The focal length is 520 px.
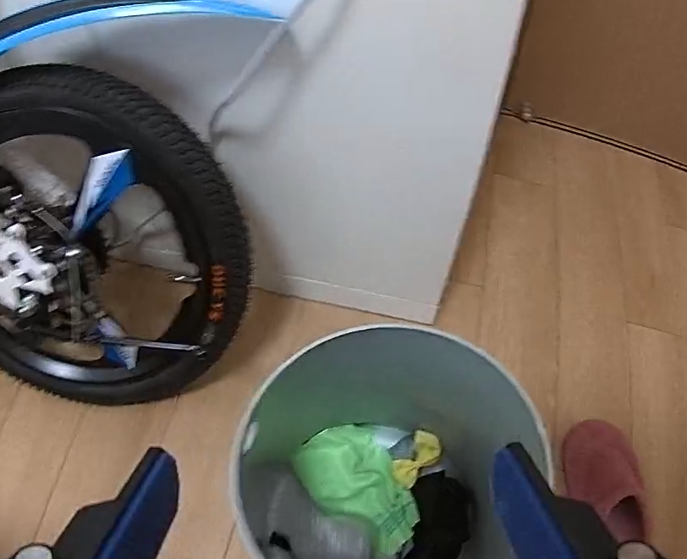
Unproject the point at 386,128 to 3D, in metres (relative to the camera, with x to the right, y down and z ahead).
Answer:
(0.041, -0.145, 0.483)

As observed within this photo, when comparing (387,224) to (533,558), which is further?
(387,224)

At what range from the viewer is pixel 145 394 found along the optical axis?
0.611 m

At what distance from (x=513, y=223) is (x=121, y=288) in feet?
2.106

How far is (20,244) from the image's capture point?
43.1cm

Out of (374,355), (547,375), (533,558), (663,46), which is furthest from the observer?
(663,46)

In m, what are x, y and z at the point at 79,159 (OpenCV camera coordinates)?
(-0.293, -0.138, 0.517)

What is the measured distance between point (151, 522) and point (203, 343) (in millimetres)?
489

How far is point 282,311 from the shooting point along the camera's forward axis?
2.409 ft

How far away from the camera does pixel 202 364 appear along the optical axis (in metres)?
0.590

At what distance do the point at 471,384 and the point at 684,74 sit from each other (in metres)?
0.870

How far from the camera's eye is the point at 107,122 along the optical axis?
0.427 metres

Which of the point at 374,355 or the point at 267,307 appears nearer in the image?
the point at 374,355

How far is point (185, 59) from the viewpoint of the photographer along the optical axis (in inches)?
17.89

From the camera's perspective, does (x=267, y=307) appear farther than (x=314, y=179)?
Yes

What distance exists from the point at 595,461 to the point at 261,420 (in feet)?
1.409

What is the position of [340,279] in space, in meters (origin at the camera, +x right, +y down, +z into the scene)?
(-0.004, 0.000, 0.701)

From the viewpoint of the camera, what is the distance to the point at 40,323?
47.2 centimetres

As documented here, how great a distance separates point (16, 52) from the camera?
0.460m

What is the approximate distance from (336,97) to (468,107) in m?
0.121

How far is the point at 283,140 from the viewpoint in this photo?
0.521 m

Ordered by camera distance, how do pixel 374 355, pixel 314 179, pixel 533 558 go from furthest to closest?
1. pixel 314 179
2. pixel 374 355
3. pixel 533 558

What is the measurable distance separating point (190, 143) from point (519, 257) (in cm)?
55.9
